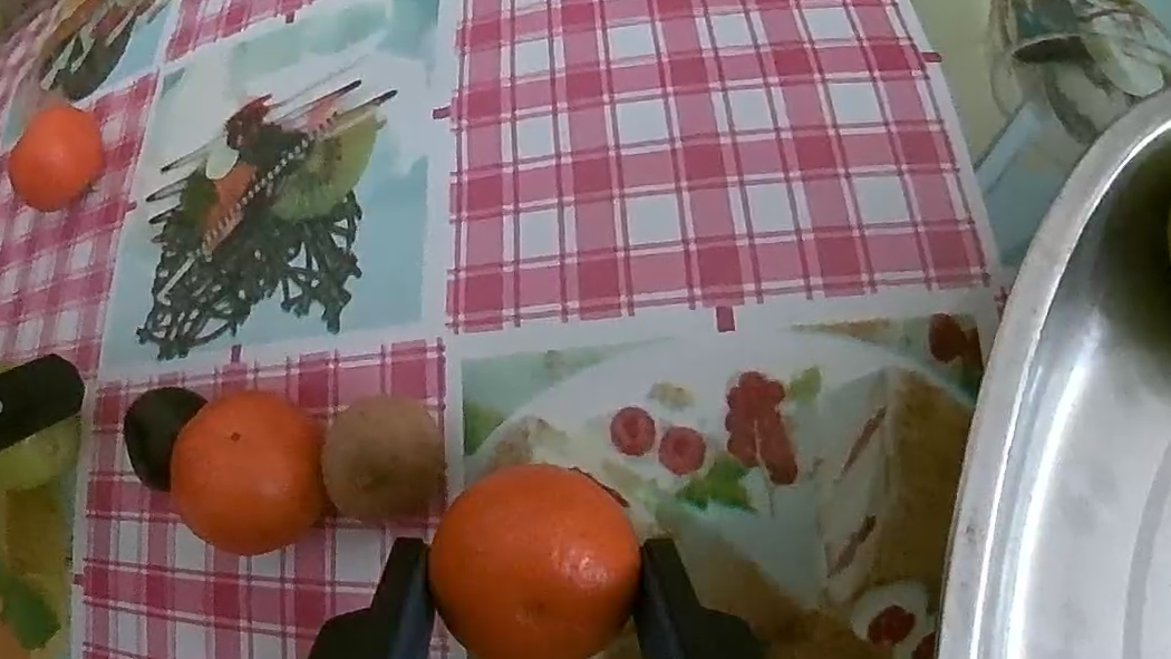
[request] Kindly provide the distance between the kiwi at pixel (x=381, y=457) and the silver tray at pixel (x=1043, y=309). Roughly is fine.
[reply] Roughly 12 cm
[request] If I'm looking through this camera, how far away is the kiwi? Roughly is fine.
[reply] Roughly 13 cm
[request] What's the camera depth reading for the silver tray? Roughly is fine.
[reply] Roughly 9 cm
[request] Width of the kiwi greater than 5 cm?
[reply] No
